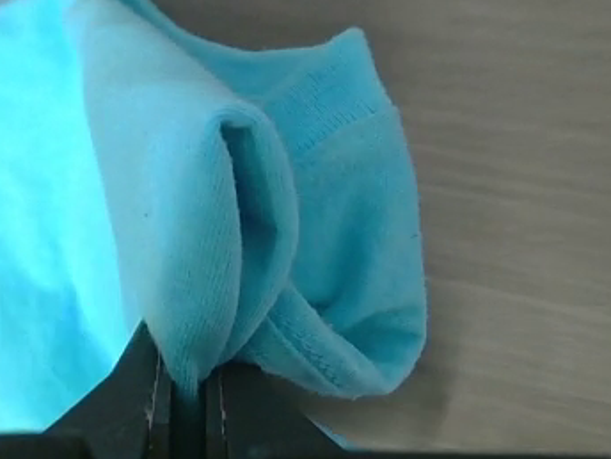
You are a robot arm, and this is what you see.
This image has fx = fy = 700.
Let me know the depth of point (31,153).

0.260m

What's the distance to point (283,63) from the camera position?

0.239m

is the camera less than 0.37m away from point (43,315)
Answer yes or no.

yes

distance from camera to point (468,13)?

0.254m

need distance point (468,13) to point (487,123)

0.039m

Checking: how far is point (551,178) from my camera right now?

0.255m

